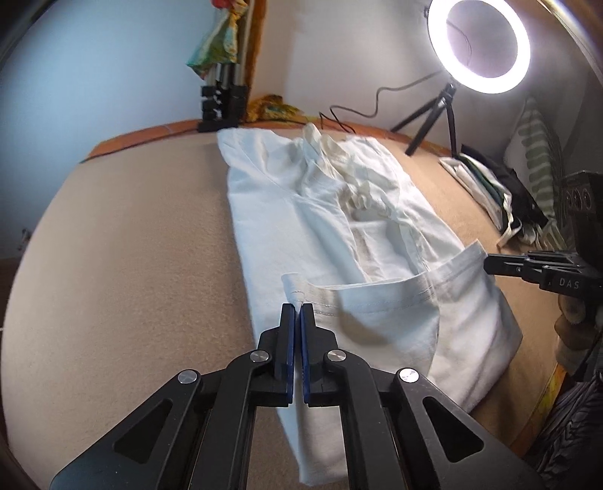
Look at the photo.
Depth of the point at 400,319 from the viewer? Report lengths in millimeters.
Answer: around 150 mm
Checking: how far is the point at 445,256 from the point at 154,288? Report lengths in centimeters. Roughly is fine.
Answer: around 25 cm
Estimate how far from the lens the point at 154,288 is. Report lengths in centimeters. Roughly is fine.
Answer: around 14 cm
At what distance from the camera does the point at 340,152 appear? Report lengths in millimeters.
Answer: around 271 mm
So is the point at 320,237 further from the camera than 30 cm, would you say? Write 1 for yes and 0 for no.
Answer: 0
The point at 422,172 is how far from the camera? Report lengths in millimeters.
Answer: around 328 mm
